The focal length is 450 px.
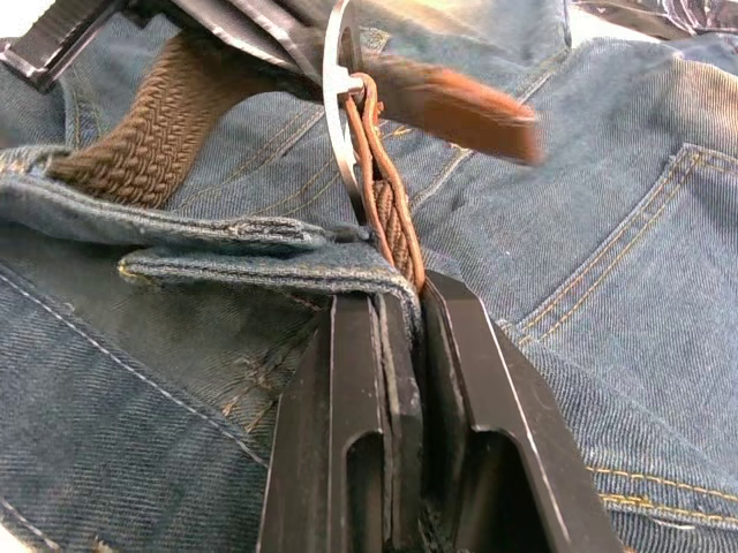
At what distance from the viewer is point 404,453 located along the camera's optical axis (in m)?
0.061

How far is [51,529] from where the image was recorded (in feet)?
0.305

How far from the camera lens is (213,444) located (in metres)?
0.101

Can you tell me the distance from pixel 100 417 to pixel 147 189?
0.214ft

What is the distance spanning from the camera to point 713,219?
0.195 metres

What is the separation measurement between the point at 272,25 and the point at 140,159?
0.172 feet

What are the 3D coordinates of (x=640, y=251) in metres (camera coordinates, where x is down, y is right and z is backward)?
(-0.008, 0.109, -0.182)

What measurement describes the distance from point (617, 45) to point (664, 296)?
0.549 ft

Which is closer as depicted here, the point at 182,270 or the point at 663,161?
the point at 182,270

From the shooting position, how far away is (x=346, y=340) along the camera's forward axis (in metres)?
0.066

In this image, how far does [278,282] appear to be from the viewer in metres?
0.087

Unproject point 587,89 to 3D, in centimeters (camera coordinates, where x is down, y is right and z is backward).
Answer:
(-10.0, 11.8, -24.6)

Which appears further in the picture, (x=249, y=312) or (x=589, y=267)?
(x=589, y=267)

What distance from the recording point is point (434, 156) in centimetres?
19.9

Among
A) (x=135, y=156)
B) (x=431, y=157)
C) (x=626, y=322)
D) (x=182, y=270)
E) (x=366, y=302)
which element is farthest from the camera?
(x=431, y=157)

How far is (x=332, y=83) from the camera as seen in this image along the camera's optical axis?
97mm

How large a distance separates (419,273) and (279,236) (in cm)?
2.8

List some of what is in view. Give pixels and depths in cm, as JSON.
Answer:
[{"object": "silver buckle", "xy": [338, 81], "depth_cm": 9.8}]
